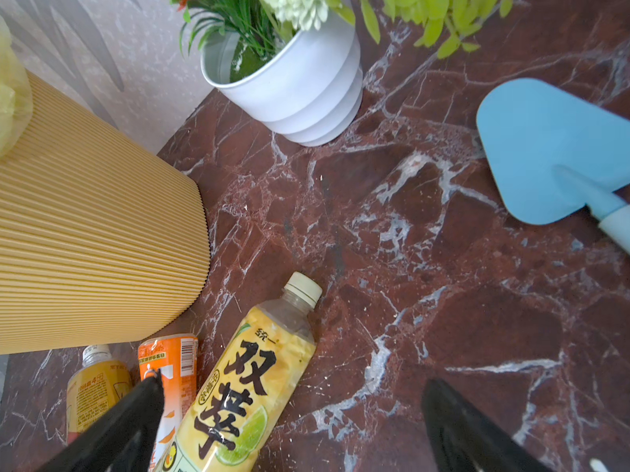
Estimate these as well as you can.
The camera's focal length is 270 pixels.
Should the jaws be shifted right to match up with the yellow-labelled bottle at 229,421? No.
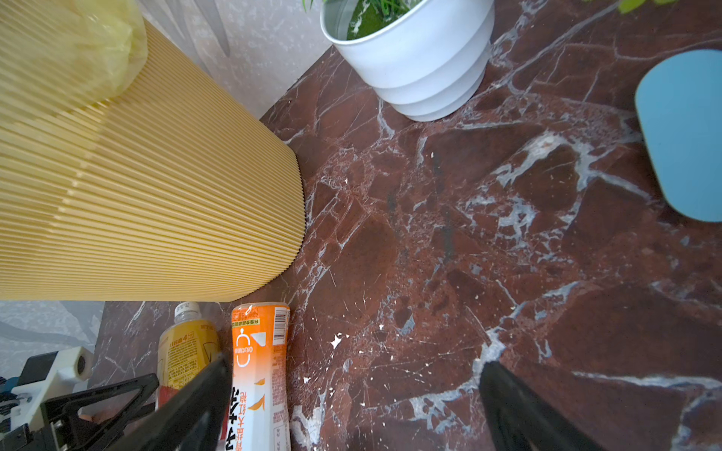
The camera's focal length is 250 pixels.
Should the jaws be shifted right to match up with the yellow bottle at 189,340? No.
